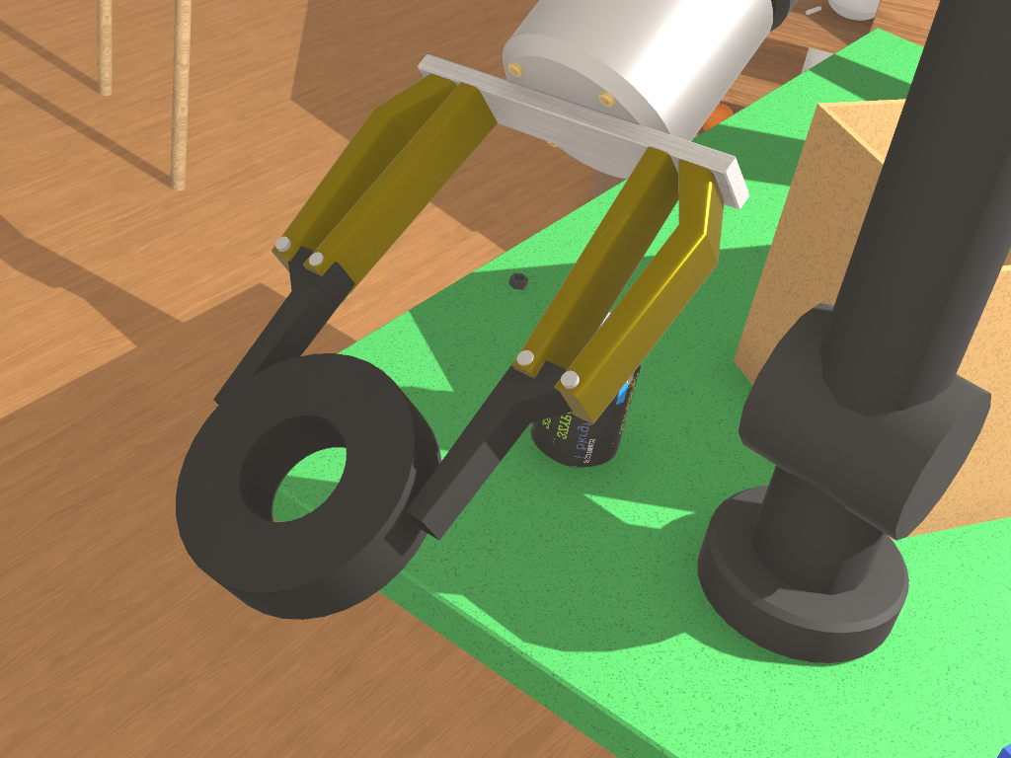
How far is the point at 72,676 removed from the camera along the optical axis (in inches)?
71.48

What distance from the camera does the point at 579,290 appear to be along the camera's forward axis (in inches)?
15.21

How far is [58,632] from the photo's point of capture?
1.867 meters

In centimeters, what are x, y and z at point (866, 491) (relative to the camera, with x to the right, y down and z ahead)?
(19.8, 6.1, 79.8)

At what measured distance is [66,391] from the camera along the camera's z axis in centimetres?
223.3

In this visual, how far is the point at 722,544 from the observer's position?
2.937 ft

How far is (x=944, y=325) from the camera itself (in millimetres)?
749

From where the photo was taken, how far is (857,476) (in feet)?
2.613

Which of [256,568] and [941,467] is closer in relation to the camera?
[256,568]

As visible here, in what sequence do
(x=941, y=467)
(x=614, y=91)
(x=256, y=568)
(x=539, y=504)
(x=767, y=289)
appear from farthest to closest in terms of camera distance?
(x=767, y=289), (x=539, y=504), (x=941, y=467), (x=614, y=91), (x=256, y=568)

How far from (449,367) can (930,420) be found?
38.0 centimetres

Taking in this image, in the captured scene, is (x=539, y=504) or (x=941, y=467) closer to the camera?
(x=941, y=467)

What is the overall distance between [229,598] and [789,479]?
1.254 meters

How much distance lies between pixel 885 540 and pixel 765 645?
0.373 ft

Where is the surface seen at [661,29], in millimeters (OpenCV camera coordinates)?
(43, -98, 406)

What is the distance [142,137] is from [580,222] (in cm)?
182.7

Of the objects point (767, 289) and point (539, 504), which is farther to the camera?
point (767, 289)

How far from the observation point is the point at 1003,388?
916mm

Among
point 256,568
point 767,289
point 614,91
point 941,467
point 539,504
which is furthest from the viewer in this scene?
point 767,289

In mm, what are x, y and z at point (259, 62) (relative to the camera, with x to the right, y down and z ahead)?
(-538, -691, 3181)

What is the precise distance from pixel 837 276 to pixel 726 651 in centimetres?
27.2

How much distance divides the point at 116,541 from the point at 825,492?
1.386m

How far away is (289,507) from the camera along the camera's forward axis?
36.35 inches
